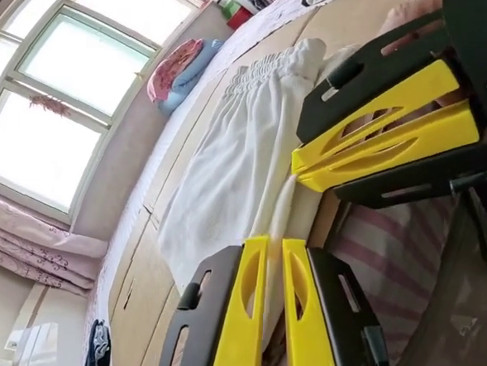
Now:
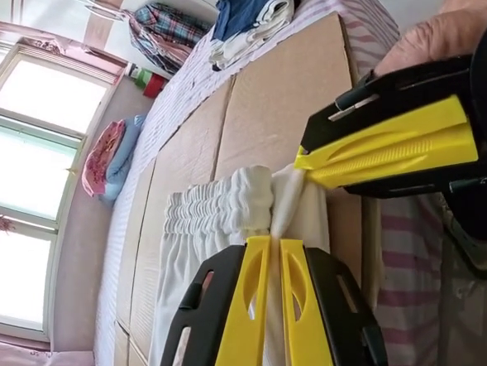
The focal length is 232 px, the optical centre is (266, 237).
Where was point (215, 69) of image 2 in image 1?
[304, 4]
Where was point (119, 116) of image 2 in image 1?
[199, 36]
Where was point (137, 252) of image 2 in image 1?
[185, 141]
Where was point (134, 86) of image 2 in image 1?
[220, 14]
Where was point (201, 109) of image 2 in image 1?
[281, 30]
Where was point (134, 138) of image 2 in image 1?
[208, 58]
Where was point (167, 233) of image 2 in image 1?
[227, 93]
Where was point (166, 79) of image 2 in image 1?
[252, 13]
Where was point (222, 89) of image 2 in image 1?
[304, 17]
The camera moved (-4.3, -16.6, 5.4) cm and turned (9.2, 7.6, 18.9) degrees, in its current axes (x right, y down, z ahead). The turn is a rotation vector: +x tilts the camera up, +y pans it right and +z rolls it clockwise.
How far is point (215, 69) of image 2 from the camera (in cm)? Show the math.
In image 1: (304, 4)
Lens distortion: too large to triangulate
Depth by eye ≈ 64.8 cm
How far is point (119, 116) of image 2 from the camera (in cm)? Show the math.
In image 1: (199, 36)
Lens distortion: too large to triangulate
Depth by eye ≈ 213.2 cm
